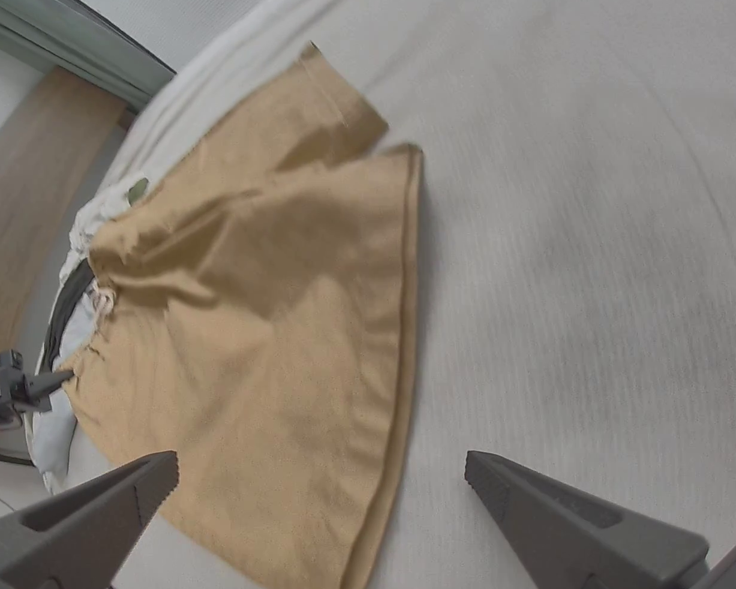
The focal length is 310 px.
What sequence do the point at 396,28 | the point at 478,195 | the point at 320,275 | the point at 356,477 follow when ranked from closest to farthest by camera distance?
1. the point at 356,477
2. the point at 478,195
3. the point at 320,275
4. the point at 396,28

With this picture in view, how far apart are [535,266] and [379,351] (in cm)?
7.0

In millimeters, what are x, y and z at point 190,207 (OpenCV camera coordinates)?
(-136, -69, 211)

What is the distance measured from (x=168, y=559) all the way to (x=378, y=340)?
0.231 metres

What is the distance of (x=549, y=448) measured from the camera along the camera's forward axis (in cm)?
9.0

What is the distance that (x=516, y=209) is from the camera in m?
0.125

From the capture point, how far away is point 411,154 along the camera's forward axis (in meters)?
0.152

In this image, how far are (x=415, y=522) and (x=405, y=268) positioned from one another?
0.328 ft

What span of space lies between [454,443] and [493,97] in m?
0.173

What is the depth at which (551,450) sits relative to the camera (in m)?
0.090

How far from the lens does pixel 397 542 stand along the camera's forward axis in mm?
102

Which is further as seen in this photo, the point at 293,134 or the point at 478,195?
the point at 293,134

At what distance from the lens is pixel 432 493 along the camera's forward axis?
4.06 inches

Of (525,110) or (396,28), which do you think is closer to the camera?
(525,110)

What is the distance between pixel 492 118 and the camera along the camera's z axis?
0.148 metres

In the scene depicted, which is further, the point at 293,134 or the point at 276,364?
the point at 293,134

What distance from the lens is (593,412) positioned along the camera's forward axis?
0.087m

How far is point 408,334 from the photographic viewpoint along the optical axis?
0.404 feet

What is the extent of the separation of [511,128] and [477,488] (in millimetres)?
156

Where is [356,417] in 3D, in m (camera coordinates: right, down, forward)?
(-0.004, 0.051, 0.124)

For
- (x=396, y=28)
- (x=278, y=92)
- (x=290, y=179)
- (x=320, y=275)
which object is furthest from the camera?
(x=278, y=92)

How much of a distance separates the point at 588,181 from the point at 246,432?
0.206 metres

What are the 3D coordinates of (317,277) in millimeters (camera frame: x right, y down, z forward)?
(-27, -9, 163)
